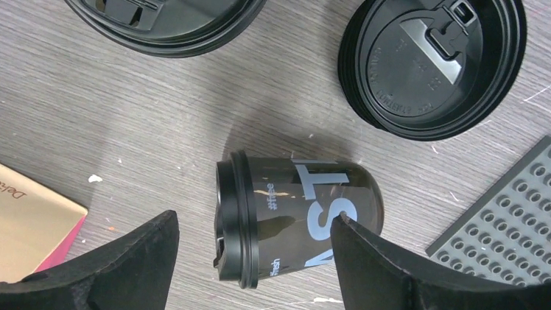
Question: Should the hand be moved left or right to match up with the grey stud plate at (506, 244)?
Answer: Right

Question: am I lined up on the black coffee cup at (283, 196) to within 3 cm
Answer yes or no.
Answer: Yes

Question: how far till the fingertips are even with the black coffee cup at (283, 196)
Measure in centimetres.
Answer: Approx. 1.9 cm

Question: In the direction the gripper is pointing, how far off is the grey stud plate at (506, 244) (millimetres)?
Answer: Approx. 48 mm

